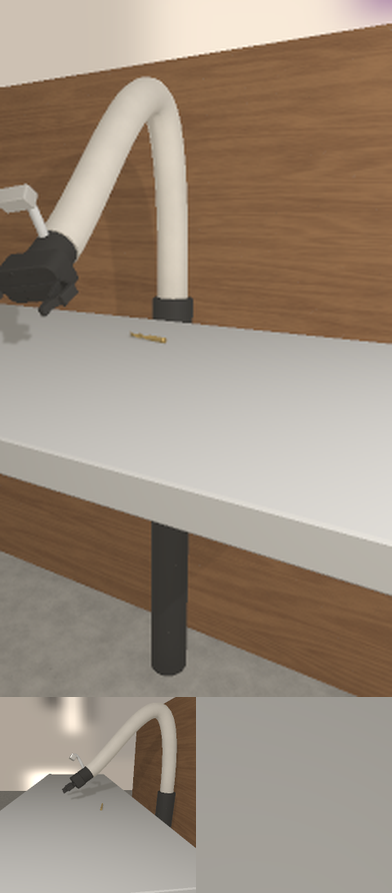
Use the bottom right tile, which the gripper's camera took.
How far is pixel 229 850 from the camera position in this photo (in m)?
0.205

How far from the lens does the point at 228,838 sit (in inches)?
8.21

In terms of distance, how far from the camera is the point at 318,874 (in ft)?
0.617

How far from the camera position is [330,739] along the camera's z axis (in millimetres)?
229

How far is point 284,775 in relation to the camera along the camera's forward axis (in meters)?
0.222

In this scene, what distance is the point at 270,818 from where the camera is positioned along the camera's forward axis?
0.210 metres

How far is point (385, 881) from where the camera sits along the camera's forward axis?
0.589 ft

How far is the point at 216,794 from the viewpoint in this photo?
225mm
